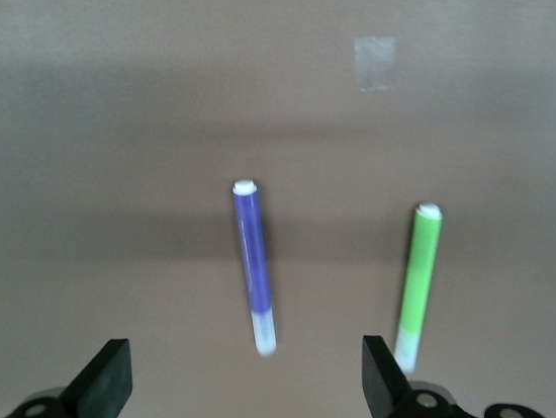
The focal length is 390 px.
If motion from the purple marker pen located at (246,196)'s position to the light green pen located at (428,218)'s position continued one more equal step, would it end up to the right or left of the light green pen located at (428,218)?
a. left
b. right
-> b
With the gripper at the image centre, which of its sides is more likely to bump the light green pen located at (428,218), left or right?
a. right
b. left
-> a
